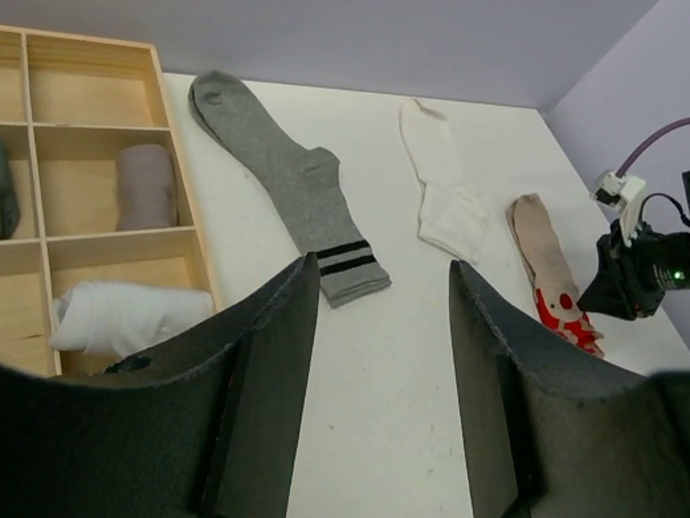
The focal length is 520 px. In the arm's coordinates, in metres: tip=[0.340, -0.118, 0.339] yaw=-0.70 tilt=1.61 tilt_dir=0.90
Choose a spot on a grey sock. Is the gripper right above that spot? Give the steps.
Grey sock: pixel (297, 176)
Spot straight below the gripper: (171, 502)
Error right in the picture ≈ 0.034 m
Error up in the picture ≈ 0.326 m
Picture right, in the arm's axes = (cos(yaw), sin(yaw)) = (cos(-0.70), sin(-0.70)) = (0.765, -0.644)
Picture up, in the arm's axes = (-sin(yaw), cos(yaw)) = (0.644, 0.765)
Move = error right × picture right + error up × picture up = 0.034 × (0.765, -0.644) + 0.326 × (0.644, 0.765) = (0.236, 0.227) m
New position = tip + move = (0.340, -0.118) + (0.236, 0.227) = (0.576, 0.109) m
Length of the move = √(0.236² + 0.227²) = 0.327 m
Lined up (within 0.02 m)? 0.327 ≥ 0.02, so no
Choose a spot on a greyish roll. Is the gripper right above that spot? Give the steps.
Greyish roll: pixel (145, 164)
Spot straight below the gripper: (171, 502)
Error right in the picture ≈ -0.105 m
Error up in the picture ≈ 0.237 m
Picture right, in the arm's axes = (cos(yaw), sin(yaw)) = (cos(-0.70), sin(-0.70)) = (0.765, -0.644)
Picture up, in the arm's axes = (-sin(yaw), cos(yaw)) = (0.644, 0.765)
Move = error right × picture right + error up × picture up = -0.105 × (0.765, -0.644) + 0.237 × (0.644, 0.765) = (0.072, 0.249) m
New position = tip + move = (0.340, -0.118) + (0.072, 0.249) = (0.412, 0.131) m
Length of the move = √(0.072² + 0.249²) = 0.259 m
Lined up (within 0.02 m)? 0.259 ≥ 0.02, so no
